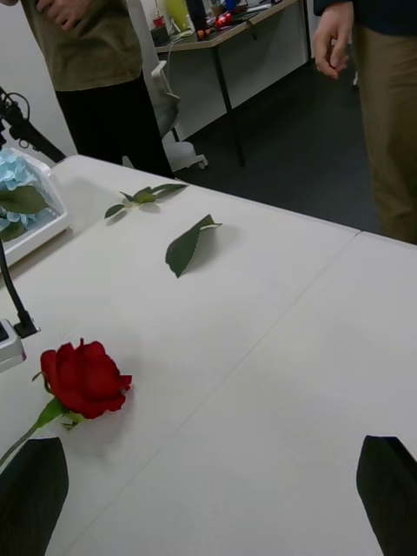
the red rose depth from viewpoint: 32.1 cm
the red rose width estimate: 8.3 cm
